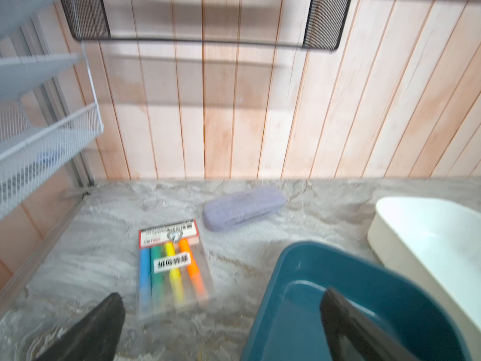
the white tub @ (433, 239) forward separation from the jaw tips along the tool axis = 0.205 m
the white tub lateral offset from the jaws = Right: 0.368 m
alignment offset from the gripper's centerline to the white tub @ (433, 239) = Right: 0.368 m, down: 0.144 m
